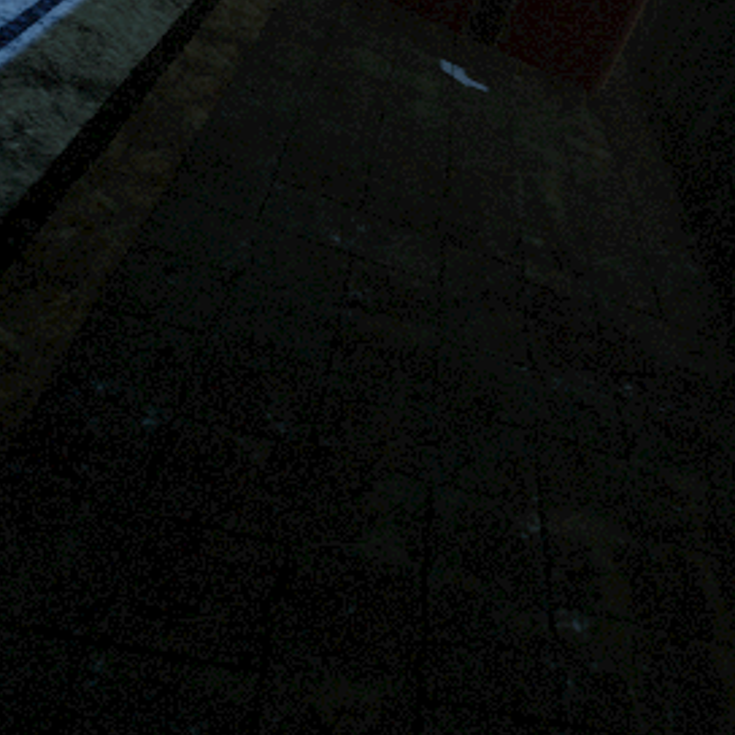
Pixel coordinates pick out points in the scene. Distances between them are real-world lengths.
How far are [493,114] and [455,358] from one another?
2840 millimetres

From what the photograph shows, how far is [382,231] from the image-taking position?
13.7 feet

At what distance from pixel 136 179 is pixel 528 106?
3359 mm

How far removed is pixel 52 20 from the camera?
15.4 ft

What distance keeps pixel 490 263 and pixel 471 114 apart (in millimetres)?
1812

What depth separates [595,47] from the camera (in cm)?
674

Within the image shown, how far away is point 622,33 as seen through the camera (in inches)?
265

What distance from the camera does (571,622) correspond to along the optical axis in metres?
2.67

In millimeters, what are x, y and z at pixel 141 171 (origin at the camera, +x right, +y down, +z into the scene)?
(-847, -795, 3872)

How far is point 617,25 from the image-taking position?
6.62 metres

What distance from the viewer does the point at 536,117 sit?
20.0 feet

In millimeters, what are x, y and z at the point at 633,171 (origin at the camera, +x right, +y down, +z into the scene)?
(1944, -1412, 5974)

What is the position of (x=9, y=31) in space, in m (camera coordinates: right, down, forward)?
(-1.52, -1.52, 4.46)

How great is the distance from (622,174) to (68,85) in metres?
3.44

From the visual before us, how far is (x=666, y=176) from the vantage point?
613 cm

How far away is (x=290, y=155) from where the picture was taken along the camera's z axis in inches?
175
